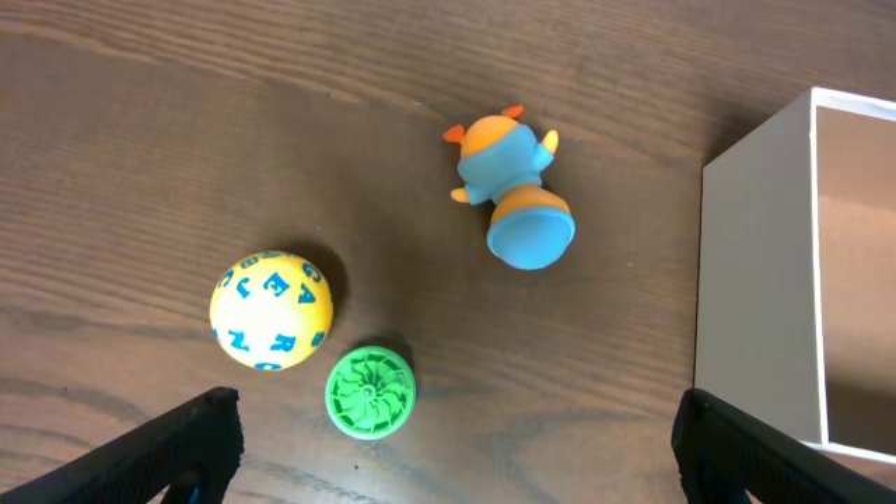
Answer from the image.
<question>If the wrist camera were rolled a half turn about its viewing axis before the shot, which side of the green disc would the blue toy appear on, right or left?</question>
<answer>left</answer>
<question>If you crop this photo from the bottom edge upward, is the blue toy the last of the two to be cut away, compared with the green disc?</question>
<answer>yes</answer>
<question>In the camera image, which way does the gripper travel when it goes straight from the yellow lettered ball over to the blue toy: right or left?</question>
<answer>right</answer>
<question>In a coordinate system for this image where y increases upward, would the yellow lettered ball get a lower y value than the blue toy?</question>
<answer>yes</answer>
